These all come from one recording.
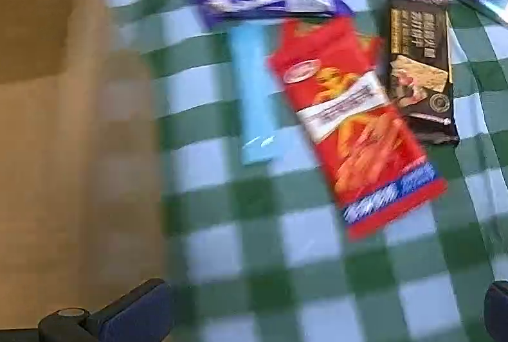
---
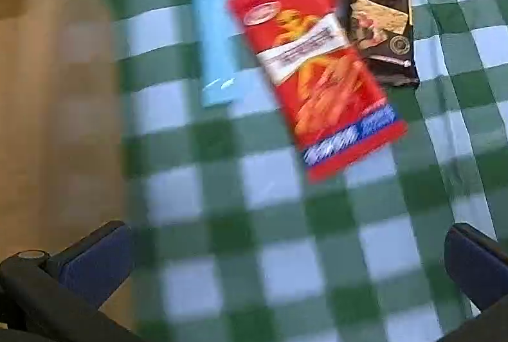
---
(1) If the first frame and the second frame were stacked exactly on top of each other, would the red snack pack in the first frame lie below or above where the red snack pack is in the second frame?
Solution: below
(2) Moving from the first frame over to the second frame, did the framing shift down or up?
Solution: down
